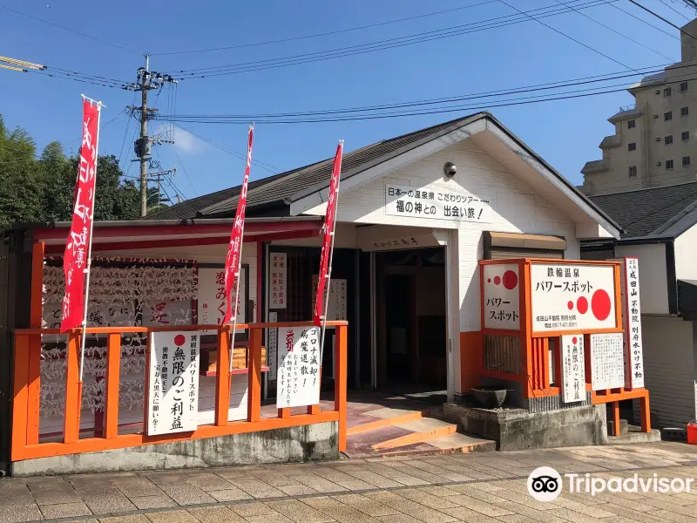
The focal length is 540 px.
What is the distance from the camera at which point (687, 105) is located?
161ft

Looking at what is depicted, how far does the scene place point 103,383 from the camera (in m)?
6.75

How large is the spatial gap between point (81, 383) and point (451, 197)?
277 inches

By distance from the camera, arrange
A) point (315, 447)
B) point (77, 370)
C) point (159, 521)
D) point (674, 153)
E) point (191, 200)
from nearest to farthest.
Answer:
point (159, 521)
point (77, 370)
point (315, 447)
point (191, 200)
point (674, 153)

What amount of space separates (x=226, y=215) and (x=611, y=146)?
5648cm

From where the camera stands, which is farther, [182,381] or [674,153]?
[674,153]

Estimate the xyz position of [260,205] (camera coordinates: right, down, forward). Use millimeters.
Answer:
(-1346, -855, 8234)

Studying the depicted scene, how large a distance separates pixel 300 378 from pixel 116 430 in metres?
2.35

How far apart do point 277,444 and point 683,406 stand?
10432 mm

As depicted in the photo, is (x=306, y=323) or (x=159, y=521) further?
(x=306, y=323)

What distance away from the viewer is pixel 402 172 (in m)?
9.67

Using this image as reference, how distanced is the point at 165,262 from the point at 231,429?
8.71ft

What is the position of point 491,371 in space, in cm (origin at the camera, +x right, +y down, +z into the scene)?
(262, 202, 1005)

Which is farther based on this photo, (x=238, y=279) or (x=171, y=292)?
(x=171, y=292)

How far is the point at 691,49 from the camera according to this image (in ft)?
156

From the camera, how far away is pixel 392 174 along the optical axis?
375 inches

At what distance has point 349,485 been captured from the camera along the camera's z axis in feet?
20.4

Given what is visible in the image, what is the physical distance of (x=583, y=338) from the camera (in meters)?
10.2

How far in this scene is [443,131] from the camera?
978cm

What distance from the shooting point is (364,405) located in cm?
996

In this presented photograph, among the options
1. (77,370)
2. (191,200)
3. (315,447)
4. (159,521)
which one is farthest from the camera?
(191,200)

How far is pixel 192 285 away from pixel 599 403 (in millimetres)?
7884

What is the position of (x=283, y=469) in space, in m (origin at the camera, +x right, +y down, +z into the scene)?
(-0.80, 2.57, 6.71)
